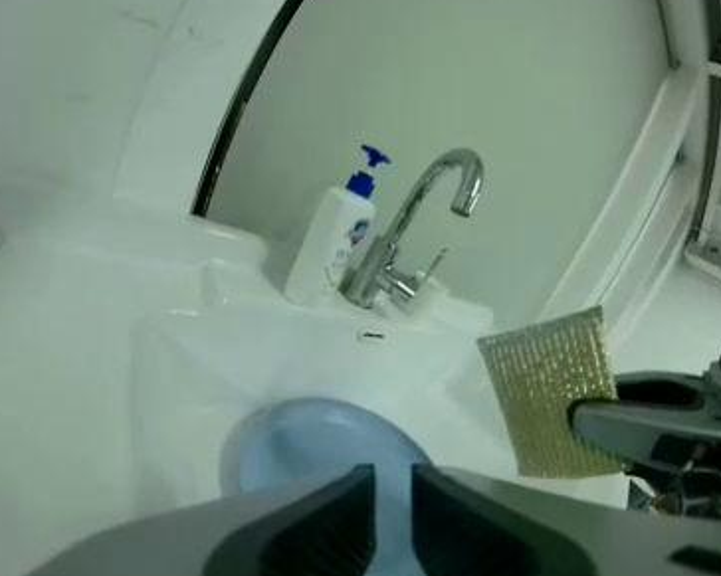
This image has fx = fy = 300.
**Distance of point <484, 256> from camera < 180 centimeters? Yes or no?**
Yes.

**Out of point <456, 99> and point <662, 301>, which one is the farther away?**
Point <662, 301>.

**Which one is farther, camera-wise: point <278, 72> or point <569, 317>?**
Point <278, 72>.

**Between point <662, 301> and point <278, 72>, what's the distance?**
450.2 centimeters.

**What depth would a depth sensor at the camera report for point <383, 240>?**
42.9 centimeters.

